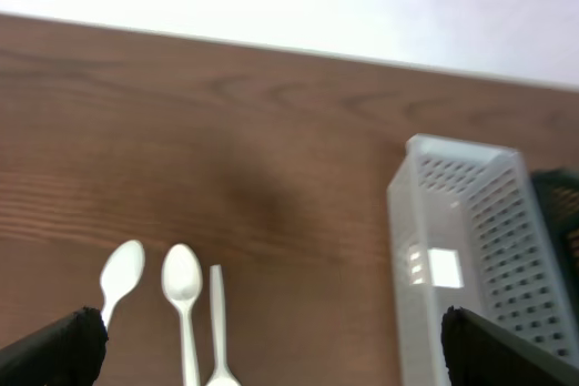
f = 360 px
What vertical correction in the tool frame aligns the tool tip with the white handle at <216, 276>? down 0.166 m
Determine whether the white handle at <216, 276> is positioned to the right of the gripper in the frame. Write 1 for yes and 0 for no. 0
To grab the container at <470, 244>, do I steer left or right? right
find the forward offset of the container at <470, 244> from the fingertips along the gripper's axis roughly 0.291 m
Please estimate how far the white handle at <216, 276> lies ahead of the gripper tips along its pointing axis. roughly 0.233 m
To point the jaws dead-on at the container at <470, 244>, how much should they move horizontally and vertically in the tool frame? right 0.240 m, down 0.164 m
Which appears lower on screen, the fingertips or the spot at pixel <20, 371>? the spot at pixel <20, 371>
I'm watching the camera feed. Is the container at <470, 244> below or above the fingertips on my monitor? above
